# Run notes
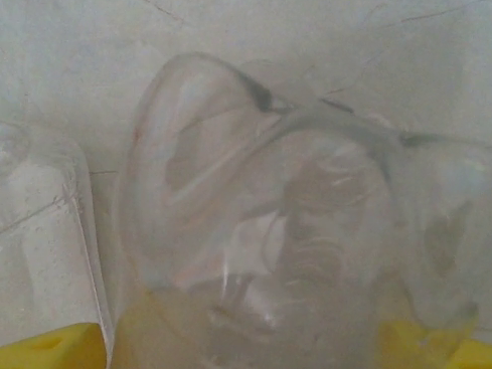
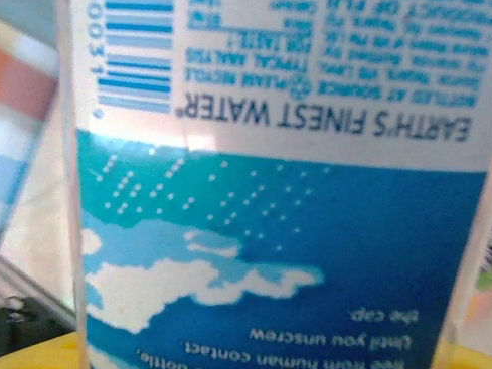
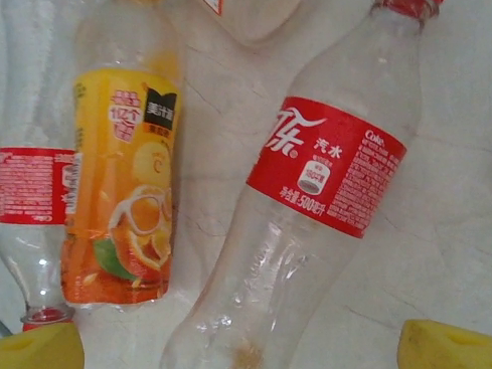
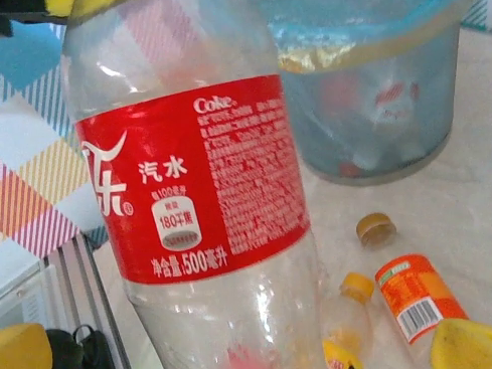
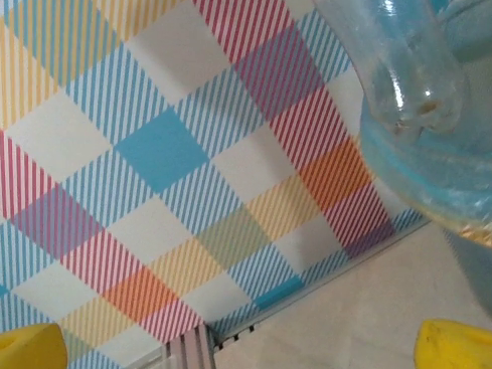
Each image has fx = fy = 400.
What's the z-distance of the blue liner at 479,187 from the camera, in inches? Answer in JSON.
{"answer_in": 10.1}
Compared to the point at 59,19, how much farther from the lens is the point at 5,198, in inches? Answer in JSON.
{"answer_in": 3.1}
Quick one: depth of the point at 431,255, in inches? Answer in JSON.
{"answer_in": 21.3}
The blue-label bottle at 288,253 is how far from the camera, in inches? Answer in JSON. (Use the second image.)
{"answer_in": 1.9}
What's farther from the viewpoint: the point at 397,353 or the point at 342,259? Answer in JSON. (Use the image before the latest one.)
{"answer": "point at 342,259"}
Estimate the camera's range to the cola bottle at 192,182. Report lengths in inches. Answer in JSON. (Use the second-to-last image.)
{"answer_in": 3.5}
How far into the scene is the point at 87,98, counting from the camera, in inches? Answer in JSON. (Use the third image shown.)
{"answer_in": 8.2}
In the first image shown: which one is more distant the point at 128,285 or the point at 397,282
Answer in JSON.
{"answer": "point at 128,285"}
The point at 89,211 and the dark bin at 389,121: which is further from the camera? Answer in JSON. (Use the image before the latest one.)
{"answer": "point at 89,211"}
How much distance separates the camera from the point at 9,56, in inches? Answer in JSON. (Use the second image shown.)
{"answer_in": 27.6}
